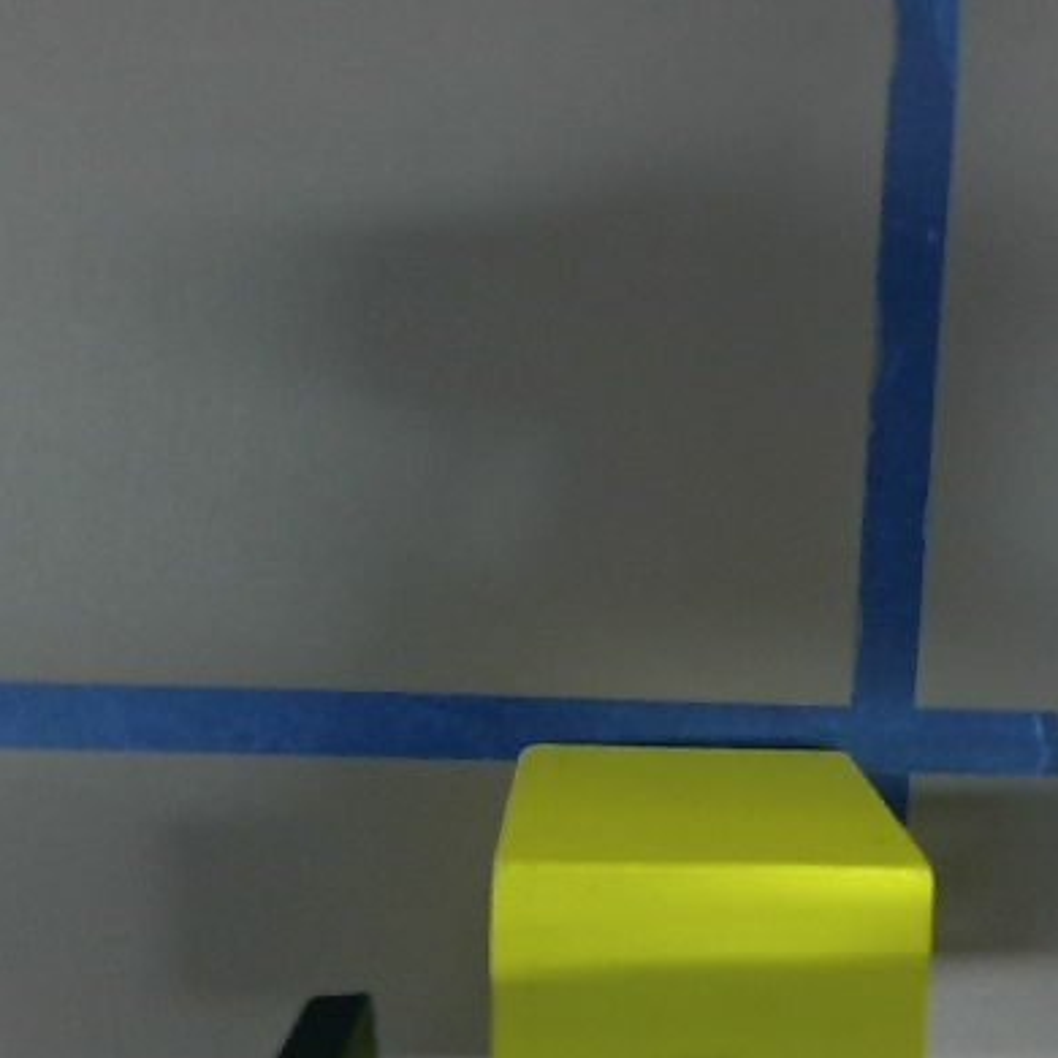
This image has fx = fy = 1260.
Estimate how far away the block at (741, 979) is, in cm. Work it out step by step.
True size ≈ 4.9 cm
Edge pixels: (492, 979), (926, 979)
Apparent size = 926 - 492 = 434 px
Distance from the camera = focal length * true size / apparent size = 1260 * 4.9 / 434 = 14.2 cm
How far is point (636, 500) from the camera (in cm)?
18.7
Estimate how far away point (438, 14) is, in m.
0.178
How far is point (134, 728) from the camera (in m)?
0.187
